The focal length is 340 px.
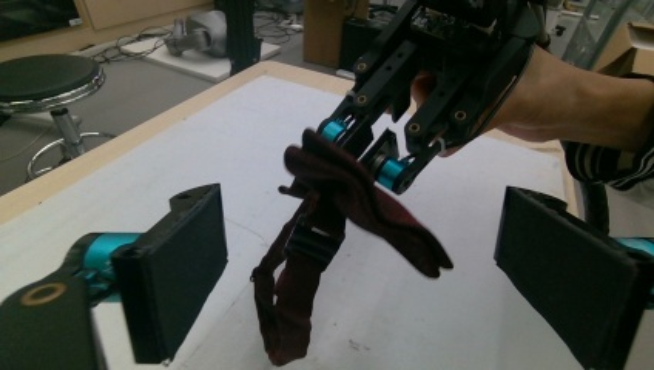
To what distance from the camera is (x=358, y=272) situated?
30.3 centimetres

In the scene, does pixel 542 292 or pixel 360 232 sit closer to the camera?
pixel 542 292

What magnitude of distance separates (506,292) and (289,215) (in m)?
0.217

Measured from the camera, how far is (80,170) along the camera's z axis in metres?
0.408

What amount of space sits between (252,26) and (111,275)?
4.726 feet

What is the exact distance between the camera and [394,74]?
18.4 cm

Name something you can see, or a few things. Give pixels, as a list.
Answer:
- bow tie [347,201]

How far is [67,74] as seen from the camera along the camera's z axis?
97.4 centimetres

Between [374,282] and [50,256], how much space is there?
0.941 feet

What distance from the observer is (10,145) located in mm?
1448

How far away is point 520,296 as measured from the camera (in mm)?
294

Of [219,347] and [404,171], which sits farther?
[219,347]

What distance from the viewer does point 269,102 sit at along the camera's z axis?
1.759 feet

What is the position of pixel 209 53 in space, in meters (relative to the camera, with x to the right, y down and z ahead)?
(-0.780, -0.869, 2.199)

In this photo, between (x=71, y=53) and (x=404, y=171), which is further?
(x=71, y=53)

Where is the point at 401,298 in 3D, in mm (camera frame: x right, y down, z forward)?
(64, 97, 286)

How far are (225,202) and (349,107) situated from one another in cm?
21.9

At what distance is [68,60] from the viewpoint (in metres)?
1.043
